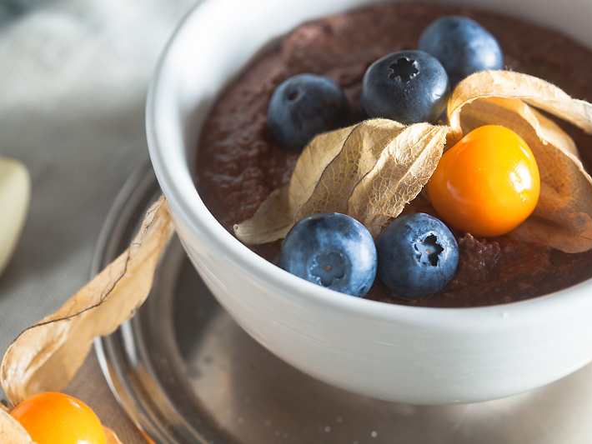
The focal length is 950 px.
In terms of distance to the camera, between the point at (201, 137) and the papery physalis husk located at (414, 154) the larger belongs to the point at (201, 137).
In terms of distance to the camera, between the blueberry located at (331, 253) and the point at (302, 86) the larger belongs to the point at (302, 86).
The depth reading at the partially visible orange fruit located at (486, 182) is 15.0 cm.
